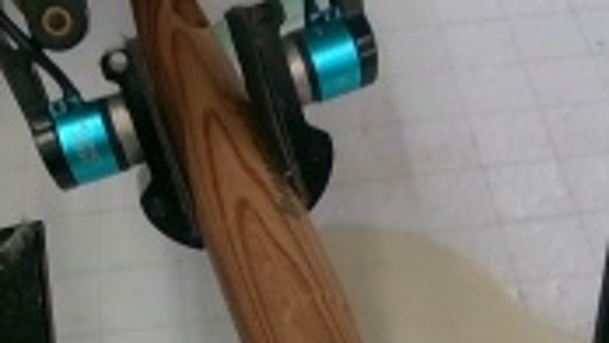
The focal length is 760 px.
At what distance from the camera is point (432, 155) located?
0.794 ft

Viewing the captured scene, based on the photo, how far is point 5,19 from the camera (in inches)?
5.41

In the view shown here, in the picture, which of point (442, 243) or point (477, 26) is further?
point (477, 26)

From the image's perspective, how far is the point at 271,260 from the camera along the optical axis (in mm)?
128

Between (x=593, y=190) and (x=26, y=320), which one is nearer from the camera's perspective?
(x=26, y=320)

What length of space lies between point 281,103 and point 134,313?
9.6cm

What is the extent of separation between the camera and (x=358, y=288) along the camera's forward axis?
8.41 inches

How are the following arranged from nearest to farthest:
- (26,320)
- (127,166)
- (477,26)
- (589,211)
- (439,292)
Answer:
(26,320) → (127,166) → (439,292) → (589,211) → (477,26)

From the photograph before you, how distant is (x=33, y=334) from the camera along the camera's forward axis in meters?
0.09

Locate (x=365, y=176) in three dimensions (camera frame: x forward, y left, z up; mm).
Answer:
(238, -18, -2)

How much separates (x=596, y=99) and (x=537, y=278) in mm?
69

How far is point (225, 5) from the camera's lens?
10.91 inches

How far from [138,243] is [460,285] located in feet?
0.31

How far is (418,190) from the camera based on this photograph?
235mm

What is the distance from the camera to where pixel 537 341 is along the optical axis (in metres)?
0.20

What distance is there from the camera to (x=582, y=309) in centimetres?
21.4

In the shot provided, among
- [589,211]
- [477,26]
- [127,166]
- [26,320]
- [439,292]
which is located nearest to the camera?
[26,320]

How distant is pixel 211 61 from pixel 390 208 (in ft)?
0.30

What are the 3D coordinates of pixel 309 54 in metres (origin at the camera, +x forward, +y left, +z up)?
(0.147, -0.001, 0.022)

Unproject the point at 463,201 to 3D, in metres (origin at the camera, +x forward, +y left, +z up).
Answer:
(0.233, -0.047, -0.009)

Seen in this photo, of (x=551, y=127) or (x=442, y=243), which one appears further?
(x=551, y=127)

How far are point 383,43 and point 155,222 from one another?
145mm

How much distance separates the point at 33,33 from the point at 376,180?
0.13 m
